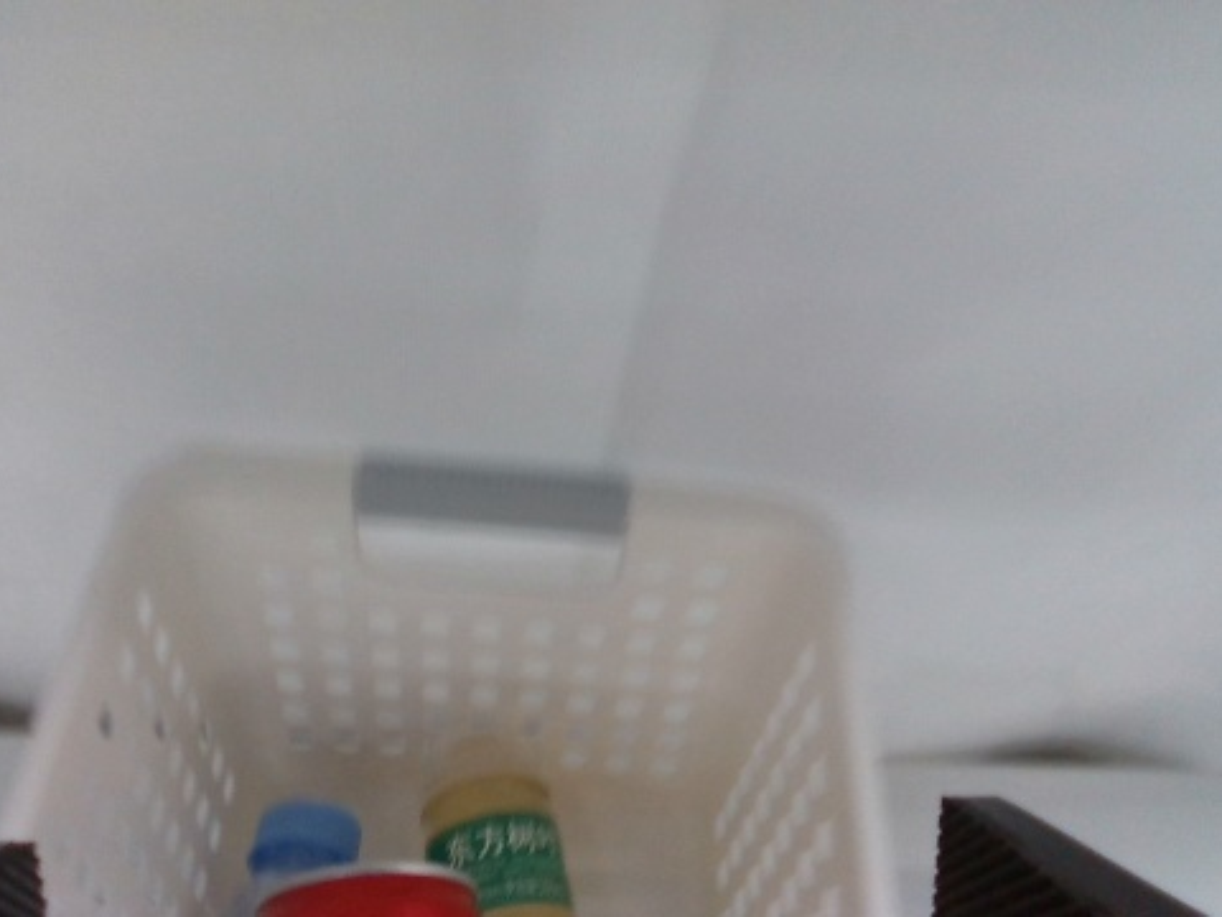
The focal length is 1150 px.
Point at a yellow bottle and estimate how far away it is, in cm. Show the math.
Position in the image: (487, 813)
Edge pixels: (429, 843), (554, 820)
Apparent span = √((554 − 429)² + (843 − 820)²) = 127 px
Real span ≈ 4.0 cm
Distance from the camera = focal length × real span / apparent span = 1150 × 4.0 / 127 = 36.2 cm
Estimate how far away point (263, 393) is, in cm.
28.6
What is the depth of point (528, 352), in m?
0.268
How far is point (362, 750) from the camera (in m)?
0.384
